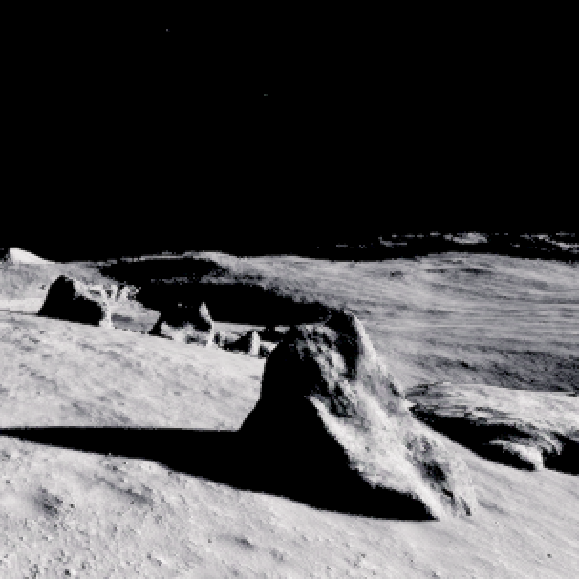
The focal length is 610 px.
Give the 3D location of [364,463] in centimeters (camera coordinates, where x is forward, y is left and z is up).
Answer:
(938, -104, -242)

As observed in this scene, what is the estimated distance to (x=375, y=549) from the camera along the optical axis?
25.0 feet

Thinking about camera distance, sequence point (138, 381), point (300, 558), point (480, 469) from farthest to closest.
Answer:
1. point (138, 381)
2. point (480, 469)
3. point (300, 558)

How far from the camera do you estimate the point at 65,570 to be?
215 inches

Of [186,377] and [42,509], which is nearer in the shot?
[42,509]

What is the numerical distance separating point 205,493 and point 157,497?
2.34 feet

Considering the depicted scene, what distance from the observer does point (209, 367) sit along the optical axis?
1925cm

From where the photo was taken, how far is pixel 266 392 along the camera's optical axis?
34.0 ft

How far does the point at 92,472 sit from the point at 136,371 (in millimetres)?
7757

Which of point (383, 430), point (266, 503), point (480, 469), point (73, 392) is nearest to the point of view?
point (266, 503)

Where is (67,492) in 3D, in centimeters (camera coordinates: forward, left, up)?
(707, 246, -217)

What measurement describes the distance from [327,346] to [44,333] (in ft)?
39.3

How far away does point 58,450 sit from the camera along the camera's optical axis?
328 inches

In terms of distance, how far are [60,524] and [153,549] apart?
3.10 feet

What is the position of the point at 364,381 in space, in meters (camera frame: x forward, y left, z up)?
(11.42, -1.30, -1.55)

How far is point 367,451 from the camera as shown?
973 centimetres

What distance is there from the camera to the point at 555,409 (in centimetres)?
2370

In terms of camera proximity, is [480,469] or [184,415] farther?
[480,469]

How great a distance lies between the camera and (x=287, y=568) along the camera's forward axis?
655 cm

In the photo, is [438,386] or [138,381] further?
[438,386]

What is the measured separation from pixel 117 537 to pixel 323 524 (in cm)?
272

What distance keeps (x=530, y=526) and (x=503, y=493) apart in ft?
5.25

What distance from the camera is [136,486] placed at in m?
7.73
